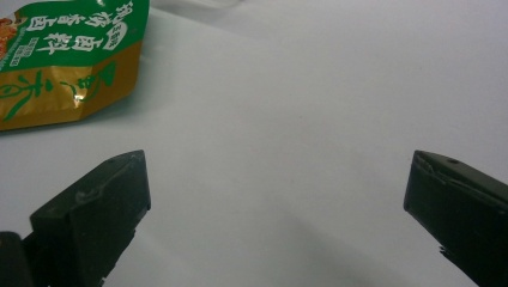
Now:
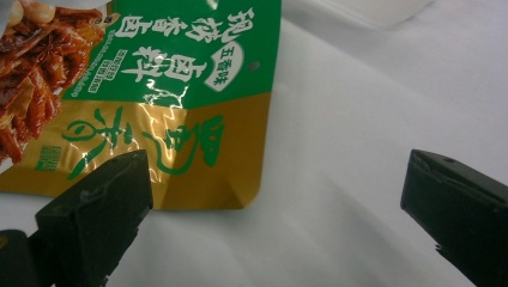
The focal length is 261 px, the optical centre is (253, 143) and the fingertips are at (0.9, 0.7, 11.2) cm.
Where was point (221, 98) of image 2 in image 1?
[113, 53]
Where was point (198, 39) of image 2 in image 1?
[95, 25]
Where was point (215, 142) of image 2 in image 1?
[111, 75]
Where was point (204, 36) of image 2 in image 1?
[100, 23]
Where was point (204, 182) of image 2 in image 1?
[106, 94]
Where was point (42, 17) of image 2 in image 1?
out of view
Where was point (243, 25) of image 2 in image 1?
[126, 11]
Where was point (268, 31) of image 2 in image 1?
[142, 10]
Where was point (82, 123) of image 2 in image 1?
[8, 86]
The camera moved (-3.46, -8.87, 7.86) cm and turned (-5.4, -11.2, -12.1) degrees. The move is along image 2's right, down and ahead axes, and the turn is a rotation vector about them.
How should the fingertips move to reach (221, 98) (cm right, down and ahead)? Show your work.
Same point in image 1: (113, 53)
Lens distortion: small
Without the rotation = (113, 53) rotated by (5.4, 11.2, 12.1) degrees = (192, 11)
Parallax in y = 11 - 98 = -87 px
Pixels from centre = 11 - 143 = -132 px
Depth = (focal length × move down - pixels from centre × move ahead) / parallax = (261 × (-8.87) - (-132) × 7.86) / (-87) = (-2315.07 - (-1037.52)) / (-87) = -1277.55 / (-87) = 14.7 cm
Right of the camera = (x - centre x) × depth / focal length = (221 - 253) × 14.7 / 261 = -1.8 cm
Down from the camera = (y - centre y) × depth / focal length = (98 - 143) × 14.7 / 261 = -2.5 cm
From the fingertips = (right, down, depth) - fingertips = (-1.8, -2.5, 14.7) - (0.9, 0.7, 11.2) = (-2.7, -3.2, 3.5) cm
Would closing now pinch that exact spot? no
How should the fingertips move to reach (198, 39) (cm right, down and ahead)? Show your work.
Same point in image 1: (95, 25)
Lens distortion: small
Without the rotation = (95, 25) rotated by (5.4, 11.2, 12.1) degrees = (180, -19)
Parallax in y = -19 - 39 = -58 px
Pixels from centre = -19 - 143 = -162 px
Depth = (focal length × move down - pixels from centre × move ahead) / parallax = (261 × (-8.87) - (-162) × 7.86) / (-58) = (-2315.07 - (-1273.32)) / (-58) = -1041.75 / (-58) = 18.0 cm
Right of the camera = (x - centre x) × depth / focal length = (198 - 253) × 18.0 / 261 = -3.8 cm
Down from the camera = (y - centre y) × depth / focal length = (39 - 143) × 18.0 / 261 = -7.2 cm
From the fingertips = (right, down, depth) - fingertips = (-3.8, -7.2, 18.0) - (0.9, 0.7, 11.2) = (-4.7, -7.9, 6.8) cm
Would closing now pinch that exact spot? no
